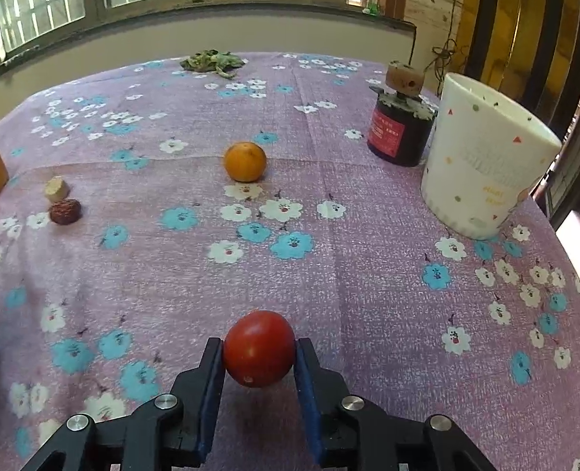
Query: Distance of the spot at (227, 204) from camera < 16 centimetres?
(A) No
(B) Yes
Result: (A)
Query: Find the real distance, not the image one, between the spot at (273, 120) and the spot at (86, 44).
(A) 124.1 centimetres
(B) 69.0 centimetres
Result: (A)
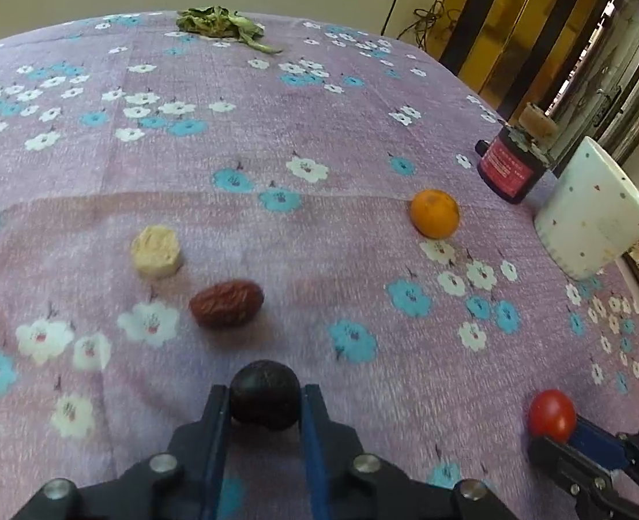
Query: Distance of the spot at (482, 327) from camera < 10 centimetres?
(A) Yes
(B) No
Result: (B)
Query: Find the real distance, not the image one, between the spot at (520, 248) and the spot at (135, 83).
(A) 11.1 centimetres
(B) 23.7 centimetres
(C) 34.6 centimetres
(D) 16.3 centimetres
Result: (C)
